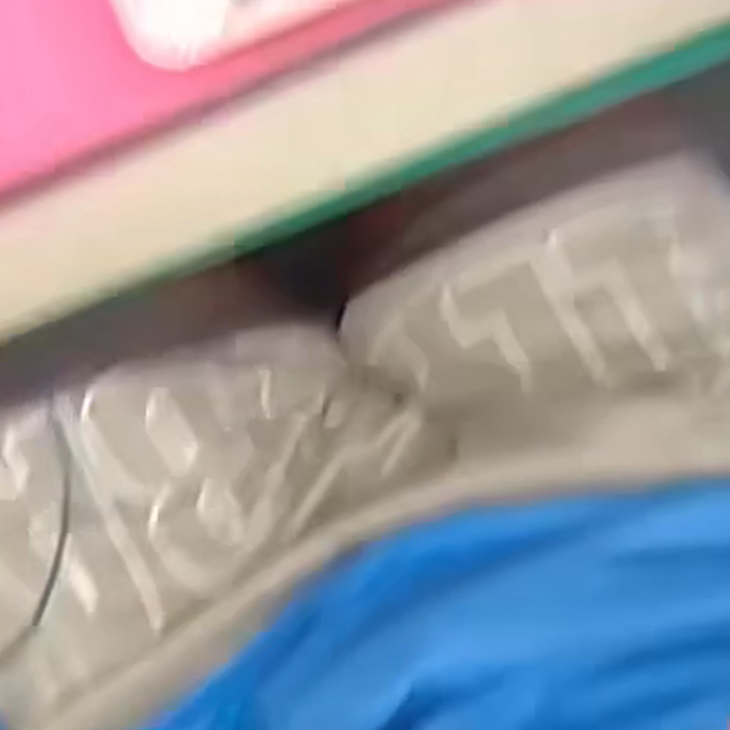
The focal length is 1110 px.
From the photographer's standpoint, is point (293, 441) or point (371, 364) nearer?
point (293, 441)

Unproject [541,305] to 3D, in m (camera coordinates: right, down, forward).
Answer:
(0.069, -0.023, 0.426)

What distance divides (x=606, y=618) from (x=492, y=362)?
0.110m

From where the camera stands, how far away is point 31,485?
41.0 centimetres

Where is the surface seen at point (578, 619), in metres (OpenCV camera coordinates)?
(0.070, 0.084, 0.368)

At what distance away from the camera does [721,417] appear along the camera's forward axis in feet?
1.310

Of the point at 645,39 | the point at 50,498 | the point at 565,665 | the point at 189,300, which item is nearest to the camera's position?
the point at 645,39

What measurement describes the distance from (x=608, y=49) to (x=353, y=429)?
0.655ft

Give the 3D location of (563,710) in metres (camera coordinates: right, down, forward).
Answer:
(0.063, 0.108, 0.355)

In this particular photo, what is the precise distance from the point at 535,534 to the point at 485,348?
0.267ft

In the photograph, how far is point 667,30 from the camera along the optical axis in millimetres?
277

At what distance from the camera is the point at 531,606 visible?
1.222 feet

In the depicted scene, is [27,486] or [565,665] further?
[27,486]

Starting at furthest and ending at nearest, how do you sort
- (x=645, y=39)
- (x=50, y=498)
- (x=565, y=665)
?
(x=50, y=498), (x=565, y=665), (x=645, y=39)

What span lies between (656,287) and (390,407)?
114 millimetres

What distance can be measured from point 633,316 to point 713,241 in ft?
0.160

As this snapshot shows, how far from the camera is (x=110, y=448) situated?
1.358 ft

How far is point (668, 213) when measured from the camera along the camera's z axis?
423 millimetres

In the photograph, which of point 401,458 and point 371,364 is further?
point 371,364

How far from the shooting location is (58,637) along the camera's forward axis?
410 mm

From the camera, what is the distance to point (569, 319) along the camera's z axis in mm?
421

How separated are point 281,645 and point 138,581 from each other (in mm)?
58

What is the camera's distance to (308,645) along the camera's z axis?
389 mm
